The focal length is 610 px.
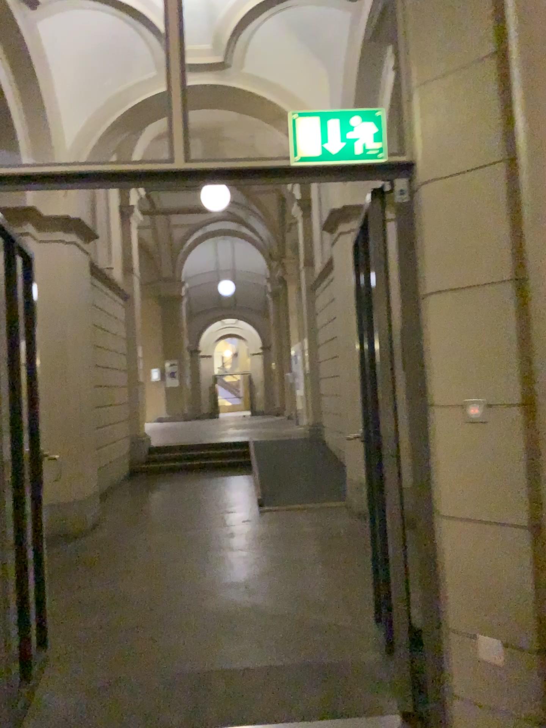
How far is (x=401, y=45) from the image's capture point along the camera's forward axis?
92.5 inches

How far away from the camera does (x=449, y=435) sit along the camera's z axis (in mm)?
2162

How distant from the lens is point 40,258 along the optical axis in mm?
3648

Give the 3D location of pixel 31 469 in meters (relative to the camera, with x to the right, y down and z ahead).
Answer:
(-1.09, 0.51, 2.76)

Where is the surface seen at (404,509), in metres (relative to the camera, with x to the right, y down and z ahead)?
(0.53, 0.61, 2.42)

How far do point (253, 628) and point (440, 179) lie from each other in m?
2.48

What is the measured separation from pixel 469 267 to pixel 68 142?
1.56m

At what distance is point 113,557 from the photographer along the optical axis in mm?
4688

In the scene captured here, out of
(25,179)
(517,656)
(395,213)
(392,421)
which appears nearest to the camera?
(517,656)

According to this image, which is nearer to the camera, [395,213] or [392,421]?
[395,213]

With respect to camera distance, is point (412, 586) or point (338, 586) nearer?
point (412, 586)

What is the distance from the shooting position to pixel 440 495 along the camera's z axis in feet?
7.22

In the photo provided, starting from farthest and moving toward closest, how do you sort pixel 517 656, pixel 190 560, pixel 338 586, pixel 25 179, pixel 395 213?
pixel 190 560 > pixel 338 586 > pixel 395 213 > pixel 25 179 > pixel 517 656

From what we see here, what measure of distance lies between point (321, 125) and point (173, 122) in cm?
56

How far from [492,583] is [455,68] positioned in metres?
1.77

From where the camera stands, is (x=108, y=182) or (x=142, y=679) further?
(x=142, y=679)

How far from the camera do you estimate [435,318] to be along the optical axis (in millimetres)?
2238

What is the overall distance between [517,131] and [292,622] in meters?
2.71

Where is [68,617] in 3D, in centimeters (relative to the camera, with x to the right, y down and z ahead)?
(-118, 151, 352)

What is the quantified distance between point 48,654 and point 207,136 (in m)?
2.58

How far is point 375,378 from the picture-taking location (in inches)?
109

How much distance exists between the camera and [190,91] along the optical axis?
2.34 m

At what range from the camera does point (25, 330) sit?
117 inches
